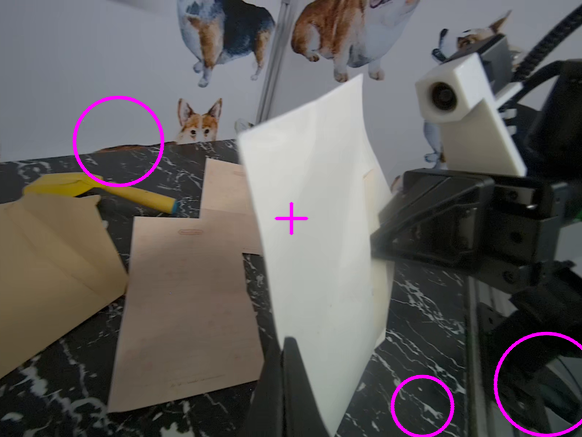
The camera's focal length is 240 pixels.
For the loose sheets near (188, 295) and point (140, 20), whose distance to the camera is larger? Point (140, 20) is more distant.
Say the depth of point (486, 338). Depth: 15.6 inches.
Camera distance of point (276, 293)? 3.3 inches or so.
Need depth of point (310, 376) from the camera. Point (310, 376) sits about 4.3 inches away.
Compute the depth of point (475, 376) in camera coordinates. 13.6 inches.
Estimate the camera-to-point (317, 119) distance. About 3.7 inches.
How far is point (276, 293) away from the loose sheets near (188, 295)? About 10.0 inches apart.
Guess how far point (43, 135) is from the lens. The camera is 16.3 inches from point (43, 135).
